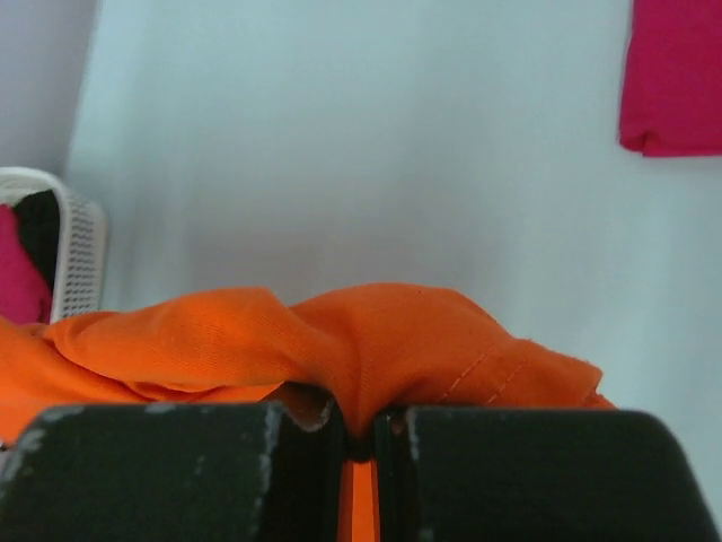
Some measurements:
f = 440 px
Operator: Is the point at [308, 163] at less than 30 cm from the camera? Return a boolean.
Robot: false
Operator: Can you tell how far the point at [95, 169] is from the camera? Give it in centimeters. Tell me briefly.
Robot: Roughly 72.1 cm.
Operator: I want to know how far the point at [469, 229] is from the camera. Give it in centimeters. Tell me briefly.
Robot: I'd say 49.4 cm.
